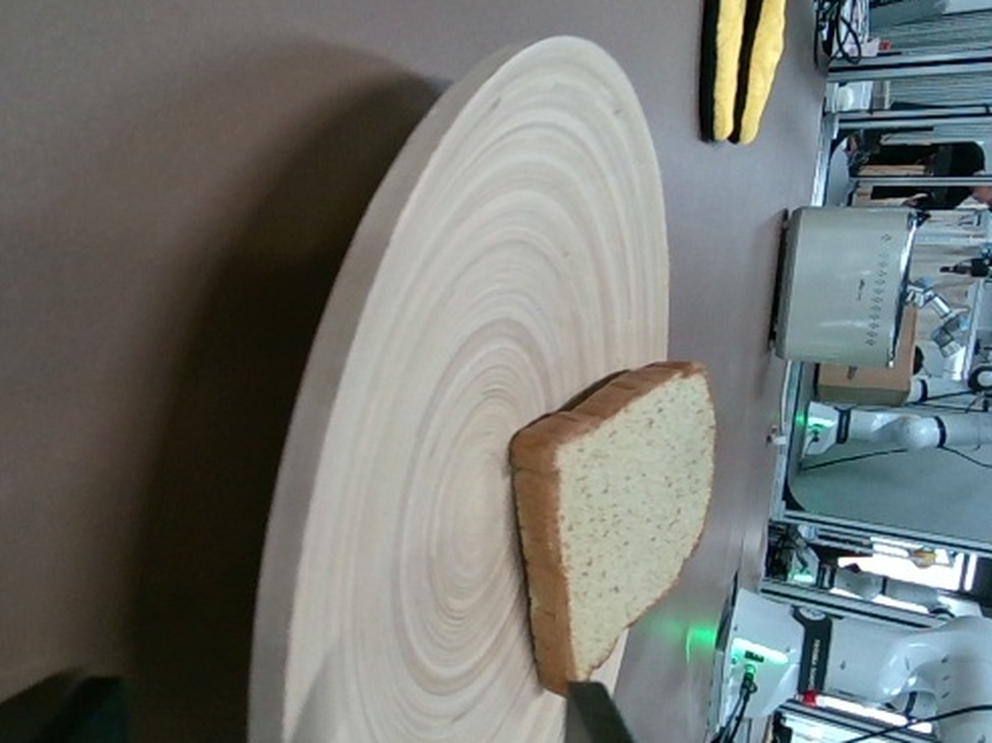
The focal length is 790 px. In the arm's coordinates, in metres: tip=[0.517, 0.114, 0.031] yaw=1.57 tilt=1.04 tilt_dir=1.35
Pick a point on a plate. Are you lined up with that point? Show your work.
Plate: at (411, 517)
Spot straight below the gripper: (309, 686)
Offset right in the picture: about 0.068 m
Offset up in the picture: about 0.010 m
Picture right, in the arm's axes = (cos(yaw), sin(yaw)) = (cos(1.57), sin(1.57)) = (0.001, 1.000)
Picture up, in the arm's axes = (-sin(yaw), cos(yaw)) = (-1.000, 0.001)
Move = offset right * picture right + offset up * picture up = 0.068 * (0.001, 1.000) + 0.010 * (-1.000, 0.001) = (-0.010, 0.068) m
New position = tip + move = (0.517, 0.114) + (-0.010, 0.068) = (0.507, 0.182) m
Distance to move = sqrt((-0.010)^2 + 0.068^2) = 0.069 m
Lined up (within 0.02 m)? 0.069 >= 0.02, so no
